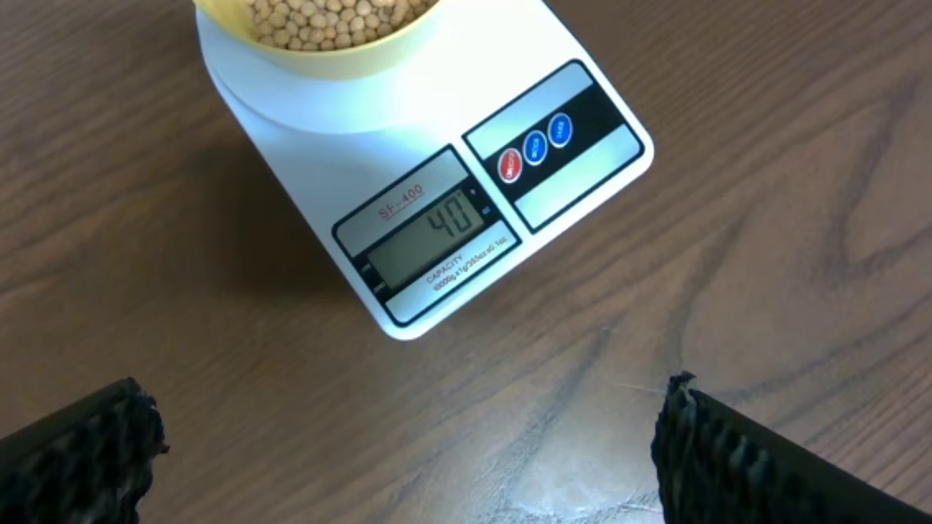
Q: Give me a length estimate for the display. Give it in centimetres.
A: 5.1 centimeters
Q: The display: how wide? Give it in centimetres.
A: 1.9 centimeters
